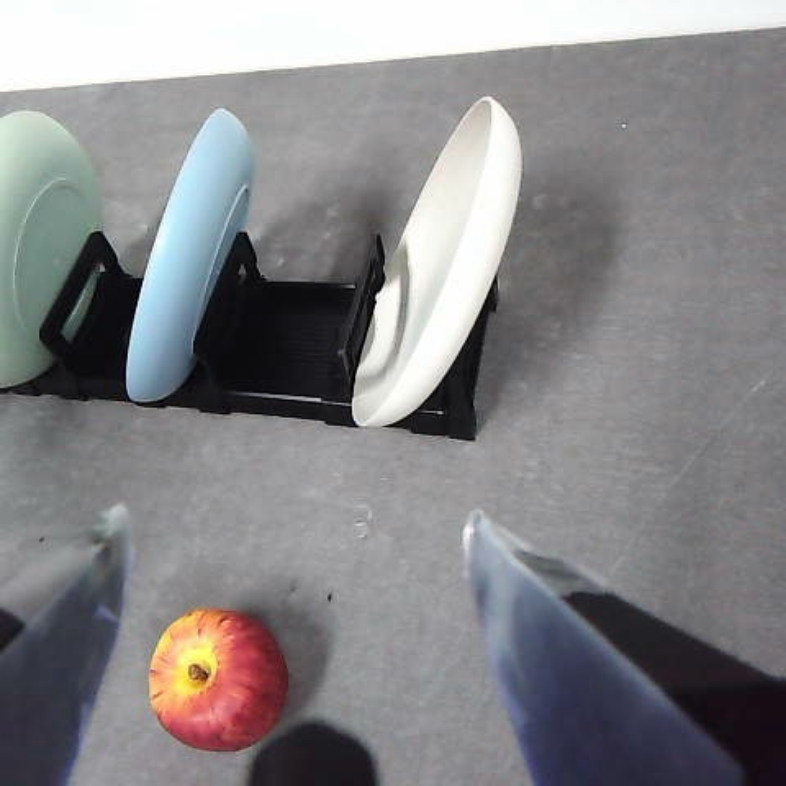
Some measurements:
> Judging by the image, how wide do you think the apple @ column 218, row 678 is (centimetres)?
7.1 centimetres
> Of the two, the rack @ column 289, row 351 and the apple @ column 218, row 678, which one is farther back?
The rack
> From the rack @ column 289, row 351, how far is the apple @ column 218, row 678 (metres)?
0.249 metres
